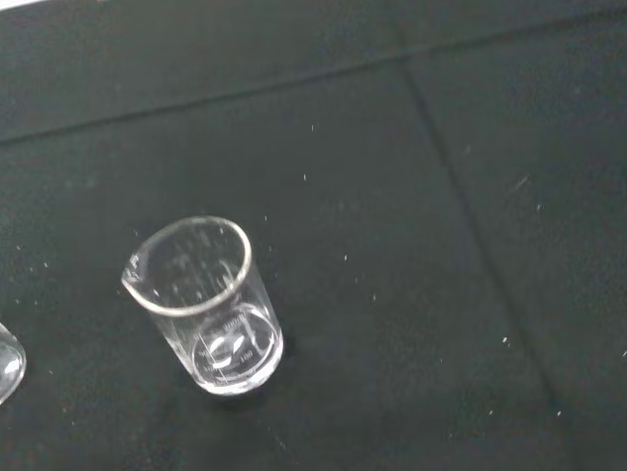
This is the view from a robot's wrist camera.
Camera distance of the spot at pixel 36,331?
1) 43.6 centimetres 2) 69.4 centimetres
1

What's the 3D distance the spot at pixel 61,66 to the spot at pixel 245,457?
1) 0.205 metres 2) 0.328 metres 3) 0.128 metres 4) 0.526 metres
4

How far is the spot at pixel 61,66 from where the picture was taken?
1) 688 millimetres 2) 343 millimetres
1

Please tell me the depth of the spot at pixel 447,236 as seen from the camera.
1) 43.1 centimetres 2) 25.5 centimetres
1

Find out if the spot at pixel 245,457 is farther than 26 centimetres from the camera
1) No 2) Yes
2

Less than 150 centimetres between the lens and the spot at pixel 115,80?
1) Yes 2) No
1

